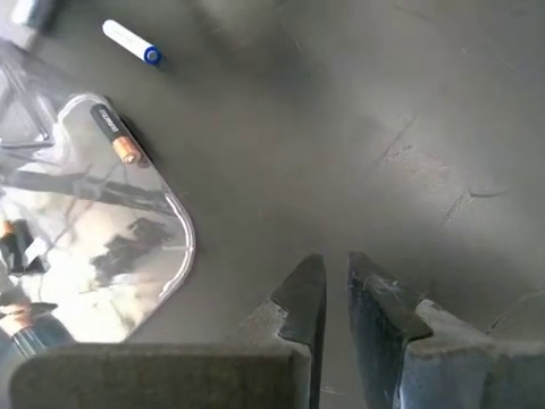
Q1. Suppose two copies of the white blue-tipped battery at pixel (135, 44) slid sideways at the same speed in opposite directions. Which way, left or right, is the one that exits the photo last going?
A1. Right

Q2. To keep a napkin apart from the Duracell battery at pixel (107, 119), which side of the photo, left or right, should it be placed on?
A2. Right

